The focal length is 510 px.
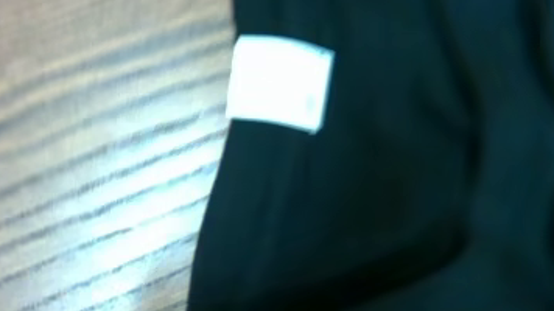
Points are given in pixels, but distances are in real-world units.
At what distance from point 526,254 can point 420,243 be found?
0.04 m

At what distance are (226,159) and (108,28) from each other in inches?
2.51

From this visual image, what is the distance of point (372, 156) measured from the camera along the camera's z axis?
177mm

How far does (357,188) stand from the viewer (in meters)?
0.18

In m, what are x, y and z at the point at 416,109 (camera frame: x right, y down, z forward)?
(0.047, -0.015, 0.180)

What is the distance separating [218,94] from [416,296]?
9.7 centimetres

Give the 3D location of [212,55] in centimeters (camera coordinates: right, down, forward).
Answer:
(-2.3, -3.5, 18.1)

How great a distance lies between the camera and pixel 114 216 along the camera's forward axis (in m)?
0.17

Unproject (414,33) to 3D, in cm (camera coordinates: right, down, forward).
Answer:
(4.7, -4.2, 18.2)

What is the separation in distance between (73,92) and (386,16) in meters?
0.11

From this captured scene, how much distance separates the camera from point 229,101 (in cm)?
17.4

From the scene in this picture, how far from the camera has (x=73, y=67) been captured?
17.8cm

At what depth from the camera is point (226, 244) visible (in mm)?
171

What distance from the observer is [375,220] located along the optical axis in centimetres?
17.5

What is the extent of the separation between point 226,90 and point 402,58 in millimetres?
62

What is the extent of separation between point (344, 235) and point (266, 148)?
4.0 cm

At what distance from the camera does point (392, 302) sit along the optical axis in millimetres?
171

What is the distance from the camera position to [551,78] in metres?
0.18
